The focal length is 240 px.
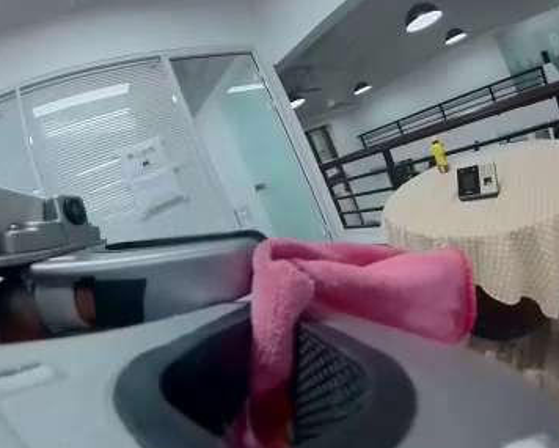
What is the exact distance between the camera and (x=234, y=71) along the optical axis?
2403 mm

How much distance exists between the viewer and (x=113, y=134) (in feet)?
4.820

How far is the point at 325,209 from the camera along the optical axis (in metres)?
2.682

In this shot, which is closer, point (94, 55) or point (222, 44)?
point (94, 55)

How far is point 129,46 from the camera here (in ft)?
4.877

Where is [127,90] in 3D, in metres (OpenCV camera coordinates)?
(-1.230, -1.040, 1.508)

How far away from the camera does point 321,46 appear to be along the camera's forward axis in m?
5.122

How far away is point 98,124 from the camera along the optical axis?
4.589ft

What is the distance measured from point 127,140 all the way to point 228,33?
1633mm

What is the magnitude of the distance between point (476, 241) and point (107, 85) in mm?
2435

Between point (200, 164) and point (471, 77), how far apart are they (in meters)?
7.903

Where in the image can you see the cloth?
[363,285]

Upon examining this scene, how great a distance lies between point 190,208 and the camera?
1.825 meters

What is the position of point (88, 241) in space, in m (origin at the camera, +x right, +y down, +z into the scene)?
(-0.131, 0.016, 0.138)

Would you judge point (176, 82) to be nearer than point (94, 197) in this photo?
No

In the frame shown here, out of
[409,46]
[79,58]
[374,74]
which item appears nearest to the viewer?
[79,58]

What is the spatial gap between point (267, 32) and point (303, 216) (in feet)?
7.497

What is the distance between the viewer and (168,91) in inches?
67.08
